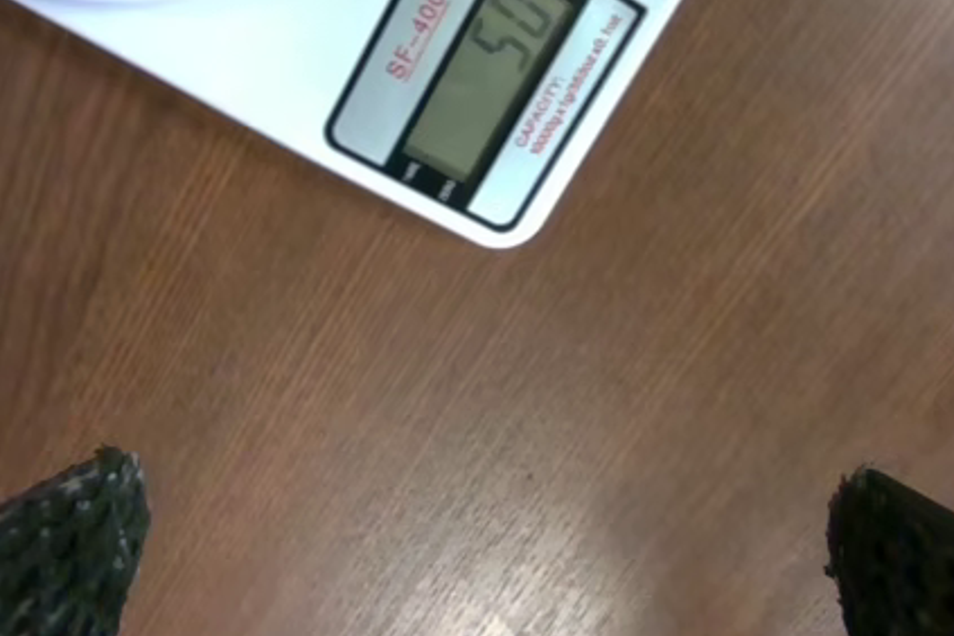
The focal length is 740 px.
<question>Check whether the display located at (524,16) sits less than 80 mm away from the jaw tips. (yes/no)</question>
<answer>no</answer>
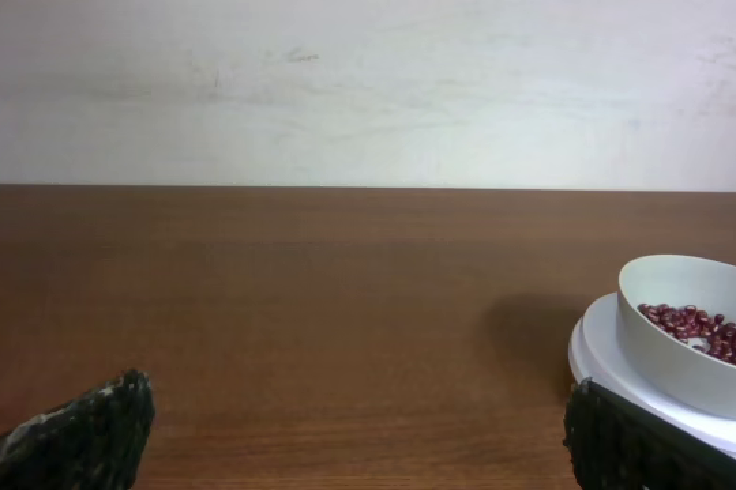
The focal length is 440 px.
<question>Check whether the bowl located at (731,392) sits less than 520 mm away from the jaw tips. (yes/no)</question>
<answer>yes</answer>
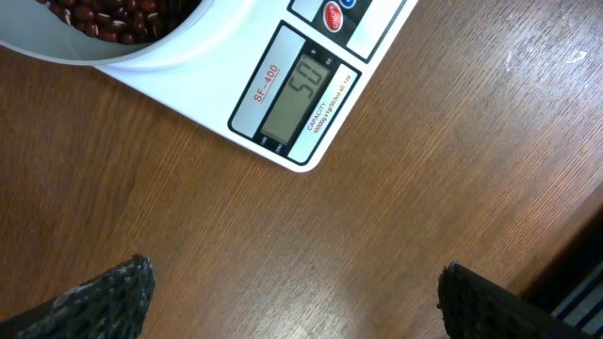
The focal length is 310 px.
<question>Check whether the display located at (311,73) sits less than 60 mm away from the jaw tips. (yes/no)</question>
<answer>no</answer>
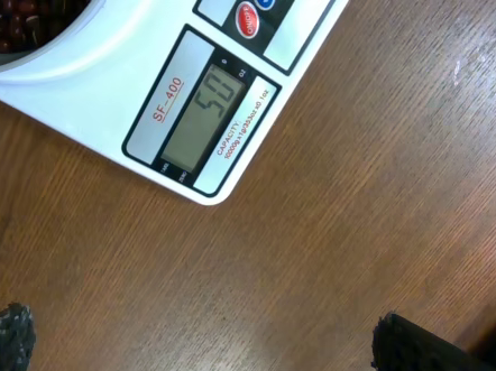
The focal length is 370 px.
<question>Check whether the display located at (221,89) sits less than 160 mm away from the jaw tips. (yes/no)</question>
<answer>yes</answer>
